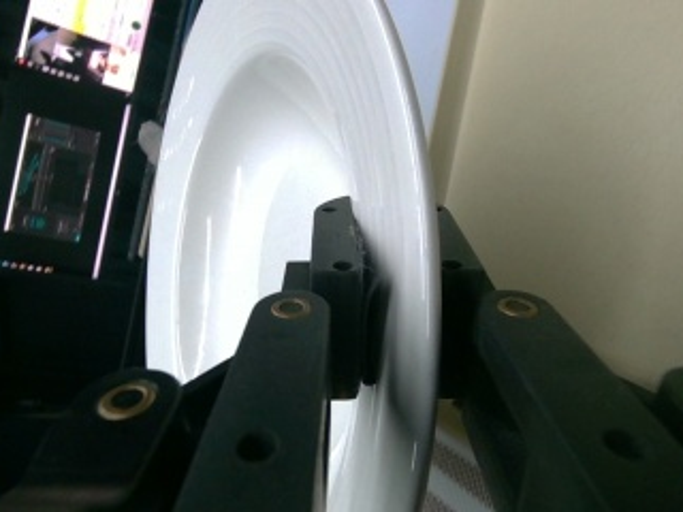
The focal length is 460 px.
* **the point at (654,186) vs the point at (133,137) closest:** point at (654,186)
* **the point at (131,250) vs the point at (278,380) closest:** point at (278,380)
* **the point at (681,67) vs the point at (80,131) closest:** point at (681,67)
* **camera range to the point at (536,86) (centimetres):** 19.1
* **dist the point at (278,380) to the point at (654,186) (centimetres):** 13.6
